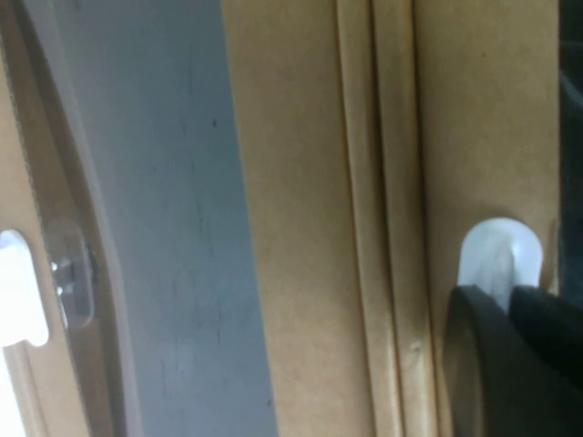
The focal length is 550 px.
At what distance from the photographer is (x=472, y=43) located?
0.339ft

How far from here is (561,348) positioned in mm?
91

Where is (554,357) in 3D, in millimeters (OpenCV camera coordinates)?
(43, 21, 88)

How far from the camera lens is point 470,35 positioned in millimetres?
103

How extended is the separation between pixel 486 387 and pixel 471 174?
4.5cm

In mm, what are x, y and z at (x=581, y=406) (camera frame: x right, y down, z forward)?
(38, 23, 71)

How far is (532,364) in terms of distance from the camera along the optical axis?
0.083 meters

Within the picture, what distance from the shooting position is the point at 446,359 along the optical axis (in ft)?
0.387

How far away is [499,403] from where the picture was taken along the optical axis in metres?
0.074

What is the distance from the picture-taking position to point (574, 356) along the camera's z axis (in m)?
0.088

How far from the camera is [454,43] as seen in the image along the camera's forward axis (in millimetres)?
105

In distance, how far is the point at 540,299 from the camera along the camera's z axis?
106mm

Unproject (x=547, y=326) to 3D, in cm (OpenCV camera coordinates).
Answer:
(4.6, 1.8, 9.6)
